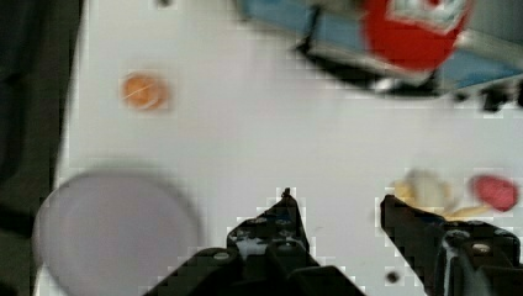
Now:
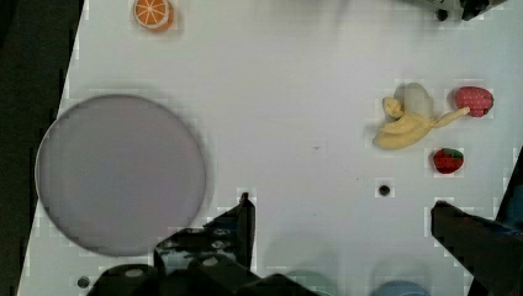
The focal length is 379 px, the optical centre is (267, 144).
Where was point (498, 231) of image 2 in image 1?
on the gripper
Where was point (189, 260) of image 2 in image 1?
on the gripper
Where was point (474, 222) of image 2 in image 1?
on the gripper
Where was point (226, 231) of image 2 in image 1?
on the gripper
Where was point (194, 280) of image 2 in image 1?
on the gripper
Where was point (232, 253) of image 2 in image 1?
on the gripper
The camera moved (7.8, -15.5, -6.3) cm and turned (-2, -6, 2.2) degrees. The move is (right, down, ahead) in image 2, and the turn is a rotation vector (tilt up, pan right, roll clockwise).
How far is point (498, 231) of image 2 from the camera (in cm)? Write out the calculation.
In image 1: it moves with the camera, so can't triangulate
Depth by eye ≈ 12.9 cm
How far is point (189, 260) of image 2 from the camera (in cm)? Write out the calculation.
In image 1: it moves with the camera, so can't triangulate
Depth by eye ≈ 10.7 cm
